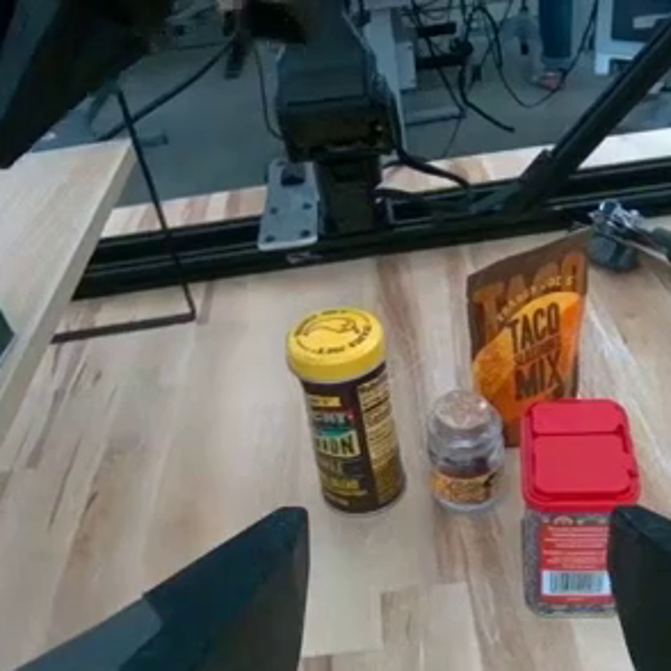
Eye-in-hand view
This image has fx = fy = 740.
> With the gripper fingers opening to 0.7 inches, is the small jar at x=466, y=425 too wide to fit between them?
yes
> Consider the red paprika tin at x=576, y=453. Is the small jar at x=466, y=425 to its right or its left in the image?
left
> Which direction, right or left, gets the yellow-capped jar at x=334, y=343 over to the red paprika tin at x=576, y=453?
right
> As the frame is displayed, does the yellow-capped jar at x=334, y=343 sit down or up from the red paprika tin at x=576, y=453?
up
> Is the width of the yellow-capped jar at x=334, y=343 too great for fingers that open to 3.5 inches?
no
